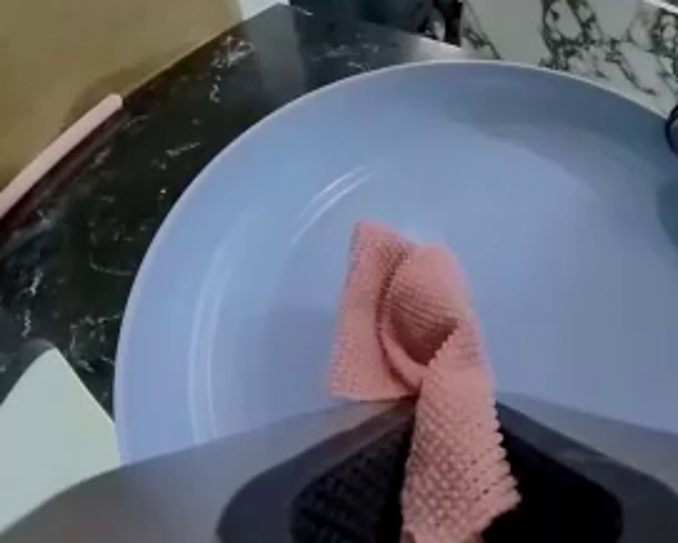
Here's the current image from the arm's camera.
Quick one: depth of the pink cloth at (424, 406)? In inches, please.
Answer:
about 3.7 in
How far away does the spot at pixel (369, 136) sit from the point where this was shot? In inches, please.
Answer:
about 6.7 in
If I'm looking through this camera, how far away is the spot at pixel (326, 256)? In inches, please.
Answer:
about 6.3 in
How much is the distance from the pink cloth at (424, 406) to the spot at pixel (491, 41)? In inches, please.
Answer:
about 28.2 in
